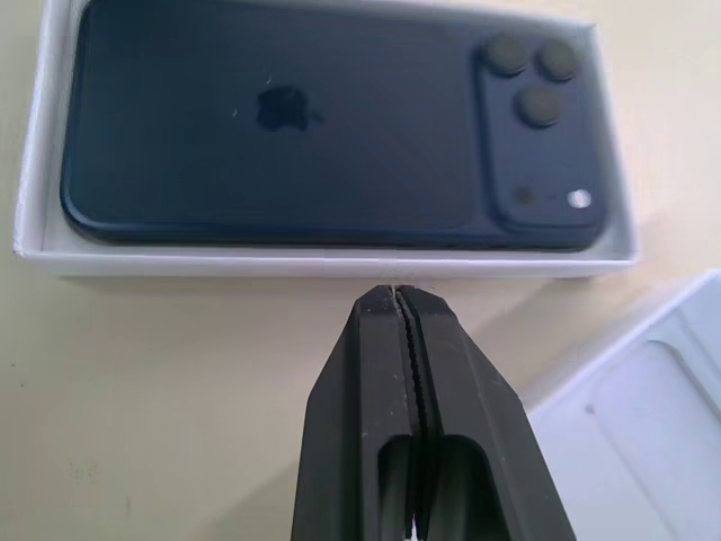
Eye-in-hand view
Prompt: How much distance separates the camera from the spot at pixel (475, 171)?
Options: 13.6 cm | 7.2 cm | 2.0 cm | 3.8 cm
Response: 13.6 cm

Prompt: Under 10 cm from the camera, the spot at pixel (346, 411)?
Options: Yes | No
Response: Yes

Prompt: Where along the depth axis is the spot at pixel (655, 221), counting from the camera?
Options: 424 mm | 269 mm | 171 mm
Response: 171 mm

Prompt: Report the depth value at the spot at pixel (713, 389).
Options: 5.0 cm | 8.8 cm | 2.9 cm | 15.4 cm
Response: 15.4 cm

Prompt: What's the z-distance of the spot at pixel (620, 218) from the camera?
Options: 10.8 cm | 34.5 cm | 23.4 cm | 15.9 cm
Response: 15.9 cm

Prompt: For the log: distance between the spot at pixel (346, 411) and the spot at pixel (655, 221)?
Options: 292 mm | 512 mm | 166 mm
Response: 166 mm

